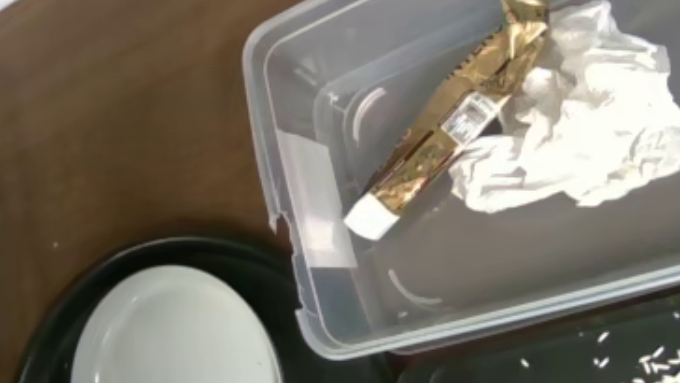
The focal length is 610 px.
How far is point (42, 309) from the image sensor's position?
516 mm

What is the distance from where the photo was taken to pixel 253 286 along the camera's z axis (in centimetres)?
43.1

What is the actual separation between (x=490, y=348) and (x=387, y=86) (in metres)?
0.181

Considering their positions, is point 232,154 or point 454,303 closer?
point 454,303

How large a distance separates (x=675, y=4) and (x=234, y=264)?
323 mm

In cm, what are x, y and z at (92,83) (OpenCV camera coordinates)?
(-21.6, -9.4, 53.0)

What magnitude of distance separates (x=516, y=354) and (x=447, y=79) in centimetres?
16.8

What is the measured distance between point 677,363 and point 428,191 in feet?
0.553

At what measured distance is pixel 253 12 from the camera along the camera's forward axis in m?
0.471

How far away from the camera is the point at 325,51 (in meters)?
0.375

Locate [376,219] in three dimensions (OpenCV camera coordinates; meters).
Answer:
(0.022, 0.017, 0.366)

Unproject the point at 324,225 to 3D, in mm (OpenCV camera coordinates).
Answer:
(-9, 20, 352)

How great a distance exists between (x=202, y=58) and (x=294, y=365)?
0.248 metres

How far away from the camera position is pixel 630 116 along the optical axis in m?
0.301

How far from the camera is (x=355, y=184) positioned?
0.406 meters

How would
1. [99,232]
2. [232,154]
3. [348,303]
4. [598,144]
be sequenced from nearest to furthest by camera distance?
[598,144]
[348,303]
[232,154]
[99,232]

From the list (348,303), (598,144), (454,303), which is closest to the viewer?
(598,144)

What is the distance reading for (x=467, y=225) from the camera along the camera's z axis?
37.5 centimetres

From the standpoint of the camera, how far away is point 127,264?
465 mm

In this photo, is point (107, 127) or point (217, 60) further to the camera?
point (107, 127)

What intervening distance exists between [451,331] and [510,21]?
17.8 cm

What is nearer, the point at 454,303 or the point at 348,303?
the point at 348,303

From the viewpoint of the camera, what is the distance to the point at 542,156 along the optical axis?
0.318 m
